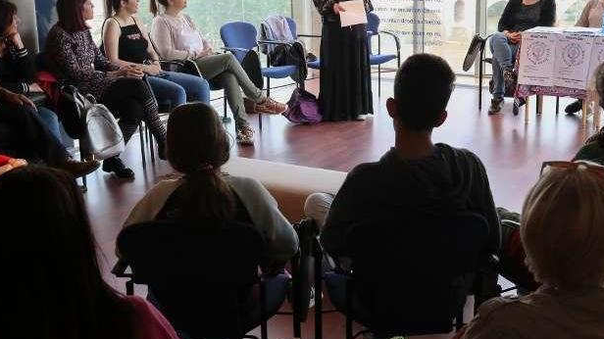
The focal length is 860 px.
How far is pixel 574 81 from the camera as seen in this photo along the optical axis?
21.3 feet

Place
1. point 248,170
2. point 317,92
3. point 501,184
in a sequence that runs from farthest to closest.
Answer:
point 317,92 → point 501,184 → point 248,170

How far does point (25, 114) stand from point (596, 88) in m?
3.22

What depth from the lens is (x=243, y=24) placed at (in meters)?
7.35

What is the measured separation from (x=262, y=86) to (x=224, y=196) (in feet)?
15.5

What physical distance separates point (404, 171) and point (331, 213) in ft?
0.87

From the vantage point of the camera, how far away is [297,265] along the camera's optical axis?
2.76m

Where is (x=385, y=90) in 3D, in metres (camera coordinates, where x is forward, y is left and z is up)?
(8.39, -0.82, 0.78)

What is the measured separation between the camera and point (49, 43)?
554 cm

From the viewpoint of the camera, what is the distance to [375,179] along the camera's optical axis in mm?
2560

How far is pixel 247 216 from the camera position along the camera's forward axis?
2675mm

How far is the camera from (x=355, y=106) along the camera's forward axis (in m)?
7.14

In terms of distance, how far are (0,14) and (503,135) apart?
364 centimetres

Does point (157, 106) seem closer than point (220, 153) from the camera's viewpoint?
No

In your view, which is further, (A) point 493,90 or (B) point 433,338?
(A) point 493,90

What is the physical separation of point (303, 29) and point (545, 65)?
3.47m

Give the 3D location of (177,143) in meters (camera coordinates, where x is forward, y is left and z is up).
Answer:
(2.56, 0.37, 0.08)

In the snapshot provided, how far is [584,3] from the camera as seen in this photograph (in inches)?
330

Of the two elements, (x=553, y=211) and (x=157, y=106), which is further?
(x=157, y=106)

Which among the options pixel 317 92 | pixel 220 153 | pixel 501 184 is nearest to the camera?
pixel 220 153

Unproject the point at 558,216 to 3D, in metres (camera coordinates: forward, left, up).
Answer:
(1.61, -0.49, -0.09)

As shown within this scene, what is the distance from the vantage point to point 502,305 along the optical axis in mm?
1569

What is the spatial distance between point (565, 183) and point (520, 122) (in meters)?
5.42
